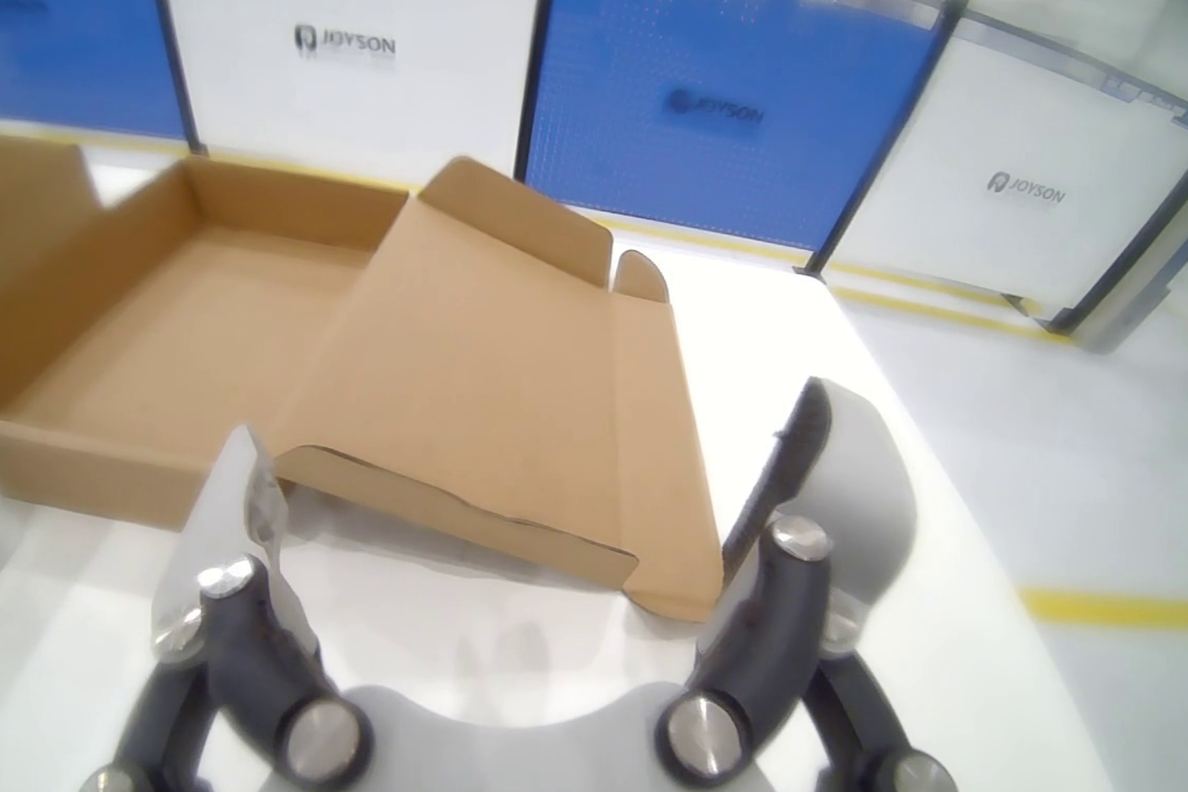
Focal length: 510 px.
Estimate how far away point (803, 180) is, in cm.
221.5
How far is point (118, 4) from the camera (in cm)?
184.6
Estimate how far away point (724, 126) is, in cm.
206.2
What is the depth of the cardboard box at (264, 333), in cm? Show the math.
Physical span: about 48.5 cm
Edges: (3, 287), (690, 409)
Span in pixels = sqrt((690 - 3)^2 + (409 - 287)^2) = 698 px
Depth = focal length * physical span / span in pixels = 510 * 48.5 / 698 = 35.4 cm
